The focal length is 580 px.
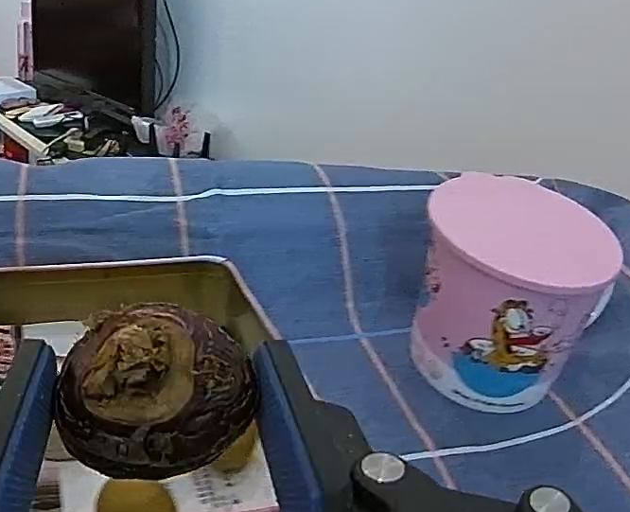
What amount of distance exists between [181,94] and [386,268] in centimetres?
139.1

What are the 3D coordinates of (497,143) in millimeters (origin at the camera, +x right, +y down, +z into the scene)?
(341, -193, 1018)

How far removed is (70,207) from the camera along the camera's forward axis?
296 millimetres

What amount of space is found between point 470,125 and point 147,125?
31.39 inches

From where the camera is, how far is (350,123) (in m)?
1.229

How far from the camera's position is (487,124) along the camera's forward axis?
102.0 cm

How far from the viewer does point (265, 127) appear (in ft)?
4.596

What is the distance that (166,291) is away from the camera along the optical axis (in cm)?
27.5

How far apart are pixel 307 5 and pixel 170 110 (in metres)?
0.565

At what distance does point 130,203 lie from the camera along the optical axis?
0.308 meters

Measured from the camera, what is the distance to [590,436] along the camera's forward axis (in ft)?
0.847

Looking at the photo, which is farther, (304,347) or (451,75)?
(451,75)

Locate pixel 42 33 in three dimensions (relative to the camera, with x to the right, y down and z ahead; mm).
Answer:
(-941, -795, 1790)

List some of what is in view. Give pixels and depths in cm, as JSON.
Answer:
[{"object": "like brown fruit", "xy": [154, 399], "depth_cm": 10.2}, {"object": "pink lidded cup", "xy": [512, 291], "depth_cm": 23.8}]

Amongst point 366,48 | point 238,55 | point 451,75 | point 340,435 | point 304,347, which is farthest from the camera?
point 238,55

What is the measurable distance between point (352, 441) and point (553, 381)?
0.226m

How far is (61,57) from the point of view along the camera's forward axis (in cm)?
172.7

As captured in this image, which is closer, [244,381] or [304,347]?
[244,381]
